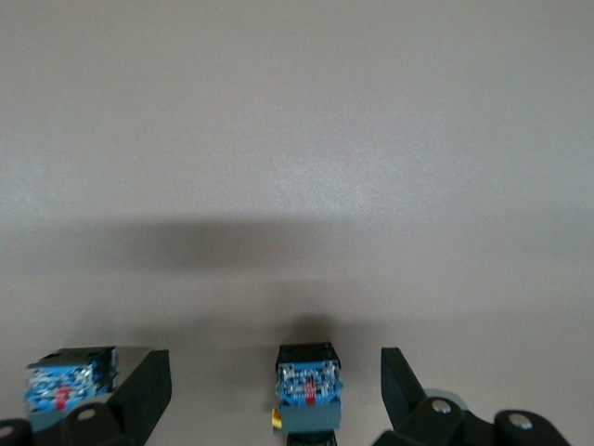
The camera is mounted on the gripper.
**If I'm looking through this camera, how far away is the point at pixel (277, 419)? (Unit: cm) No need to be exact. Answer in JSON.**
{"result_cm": 20}

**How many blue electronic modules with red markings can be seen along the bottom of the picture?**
There are two blue electronic modules.

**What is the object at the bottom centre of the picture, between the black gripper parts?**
A blue and black electronic module

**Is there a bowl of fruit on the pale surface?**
No, there is no bowl of fruit in view.

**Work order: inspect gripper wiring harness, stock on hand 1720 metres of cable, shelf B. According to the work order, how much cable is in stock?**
1720 metres

